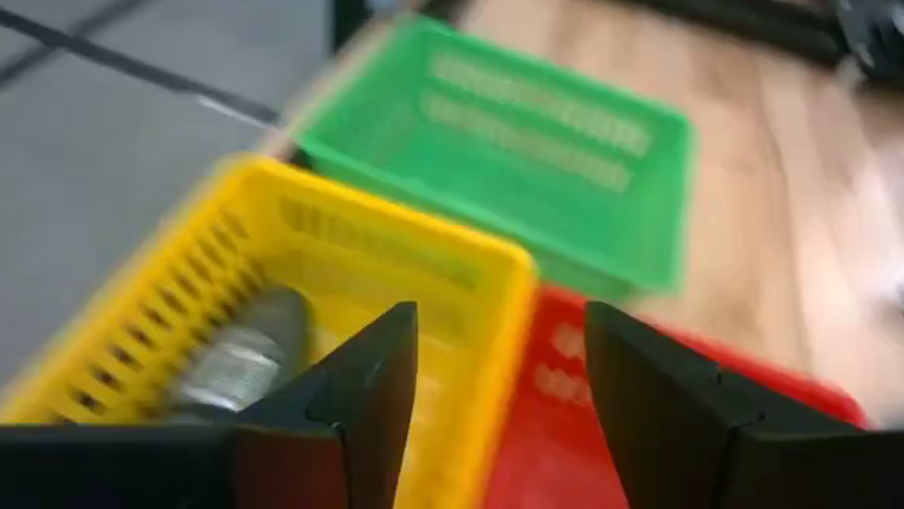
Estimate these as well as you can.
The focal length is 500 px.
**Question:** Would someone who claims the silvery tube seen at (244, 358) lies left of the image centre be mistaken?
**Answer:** No.

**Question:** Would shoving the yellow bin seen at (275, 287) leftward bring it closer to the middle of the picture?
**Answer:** No.

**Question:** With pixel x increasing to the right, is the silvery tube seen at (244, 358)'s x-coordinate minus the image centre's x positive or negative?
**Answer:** Negative.

